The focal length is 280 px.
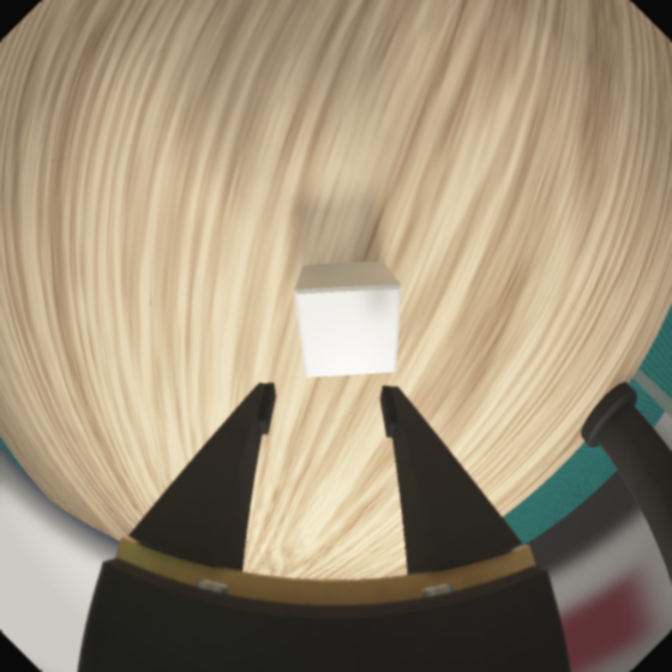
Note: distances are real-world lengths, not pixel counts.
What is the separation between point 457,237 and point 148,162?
0.168 metres

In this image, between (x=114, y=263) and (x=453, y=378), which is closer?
(x=114, y=263)

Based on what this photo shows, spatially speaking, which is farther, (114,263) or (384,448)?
(384,448)

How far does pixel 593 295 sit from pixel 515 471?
0.695 ft

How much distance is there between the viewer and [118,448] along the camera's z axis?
8.46 inches

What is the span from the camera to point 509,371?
0.563ft

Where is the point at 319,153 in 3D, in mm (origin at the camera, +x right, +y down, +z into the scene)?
(-7, -84, 108)

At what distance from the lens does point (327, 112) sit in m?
0.098

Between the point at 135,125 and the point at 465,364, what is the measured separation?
0.802ft

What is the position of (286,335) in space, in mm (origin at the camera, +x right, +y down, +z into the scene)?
(-28, 0, 154)

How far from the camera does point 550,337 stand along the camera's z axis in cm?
15.9

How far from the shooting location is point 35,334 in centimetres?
14.6

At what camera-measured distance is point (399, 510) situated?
0.266 meters

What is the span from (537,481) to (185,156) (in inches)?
19.00

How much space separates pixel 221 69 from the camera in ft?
0.267

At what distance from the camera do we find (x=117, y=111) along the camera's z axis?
82 millimetres

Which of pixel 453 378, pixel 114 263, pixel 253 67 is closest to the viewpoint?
pixel 253 67
